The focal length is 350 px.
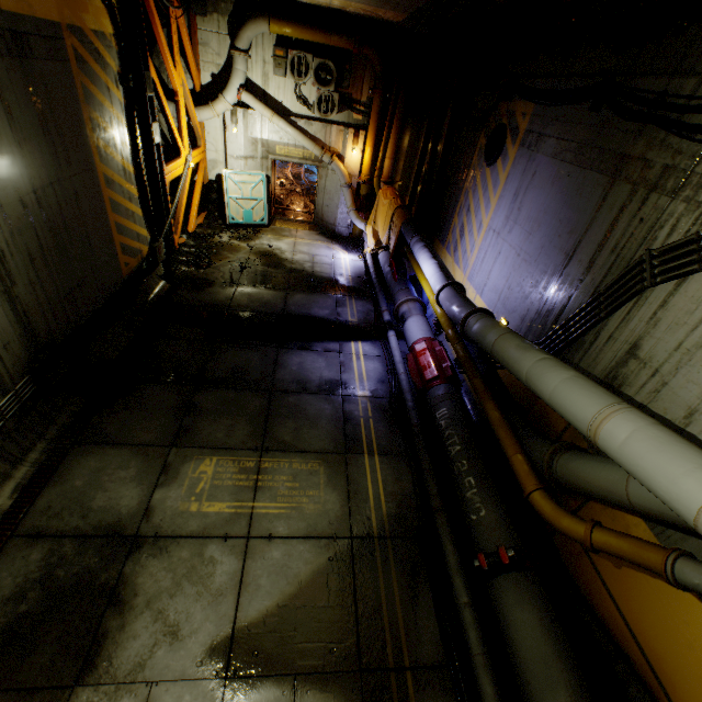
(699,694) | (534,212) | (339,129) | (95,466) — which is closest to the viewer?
(699,694)

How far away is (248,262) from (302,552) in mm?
9563

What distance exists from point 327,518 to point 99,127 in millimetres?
8320

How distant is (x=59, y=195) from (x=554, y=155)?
8.35 metres

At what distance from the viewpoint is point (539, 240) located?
6.18m

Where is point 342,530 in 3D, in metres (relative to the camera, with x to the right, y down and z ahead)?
(-0.12, 2.71, 5.31)

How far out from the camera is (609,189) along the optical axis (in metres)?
4.82

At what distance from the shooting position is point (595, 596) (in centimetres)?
450

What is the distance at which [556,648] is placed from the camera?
152 inches

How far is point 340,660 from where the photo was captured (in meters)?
4.11

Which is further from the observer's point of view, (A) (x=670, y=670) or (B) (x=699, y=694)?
(A) (x=670, y=670)

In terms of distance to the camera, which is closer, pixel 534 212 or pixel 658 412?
pixel 658 412

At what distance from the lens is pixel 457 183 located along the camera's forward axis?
9828mm

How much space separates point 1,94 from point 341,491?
7329 millimetres

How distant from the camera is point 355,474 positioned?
20.1ft

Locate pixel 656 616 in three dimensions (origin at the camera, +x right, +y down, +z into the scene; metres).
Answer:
(3.27, 2.85, 3.76)

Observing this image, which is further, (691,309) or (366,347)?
(366,347)

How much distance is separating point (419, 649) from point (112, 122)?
10.5m

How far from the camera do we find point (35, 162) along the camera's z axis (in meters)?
5.29

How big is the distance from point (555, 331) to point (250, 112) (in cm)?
1305

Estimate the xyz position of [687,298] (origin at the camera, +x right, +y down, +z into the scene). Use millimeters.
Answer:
(3569, -553, 3727)

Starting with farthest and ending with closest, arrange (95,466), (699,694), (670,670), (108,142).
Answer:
1. (108,142)
2. (95,466)
3. (670,670)
4. (699,694)

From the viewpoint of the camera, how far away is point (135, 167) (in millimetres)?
8227
